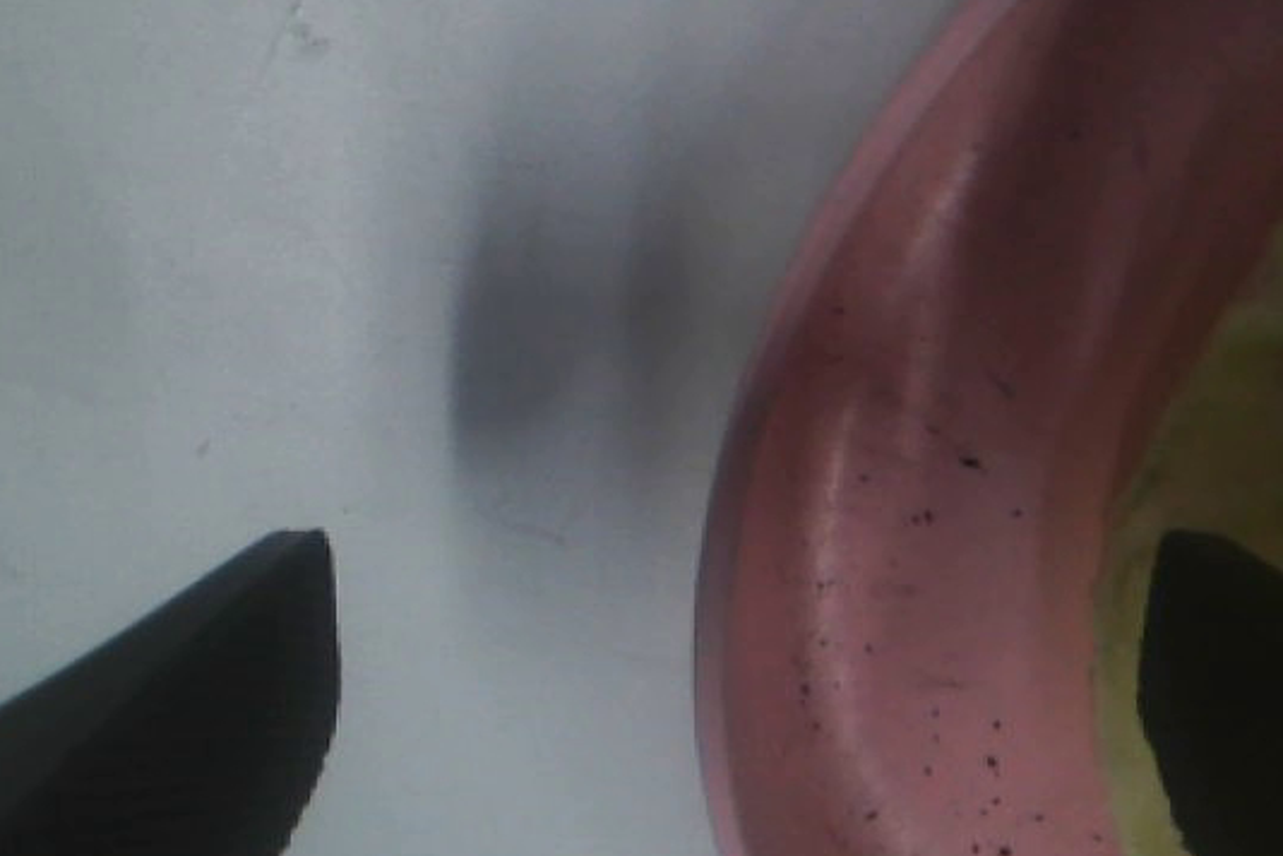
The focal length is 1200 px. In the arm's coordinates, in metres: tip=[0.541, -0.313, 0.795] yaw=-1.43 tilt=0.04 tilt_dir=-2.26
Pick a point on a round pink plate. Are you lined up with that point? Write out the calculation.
Round pink plate: at (1060, 198)
Spot straight below the gripper: (737, 471)
Error right in the image ≈ 0.037 m
Error up in the image ≈ 0.034 m
Image right, in the arm's axes = (cos(yaw), sin(yaw)) = (cos(-1.43), sin(-1.43)) = (0.140, -0.990)
Image up, in the arm's axes = (-sin(yaw), cos(yaw)) = (0.990, 0.140)
Move = error right × image right + error up × image up = 0.037 × (0.140, -0.990) + 0.034 × (0.990, 0.140) = (0.039, -0.032) m
Target = tip + move = (0.541, -0.313) + (0.039, -0.032) = (0.580, -0.345) m
Distance to move = √(0.039² + (-0.032)²) = 0.050 m
Lined up (within 0.02 m)? 0.050 ≥ 0.02, so no
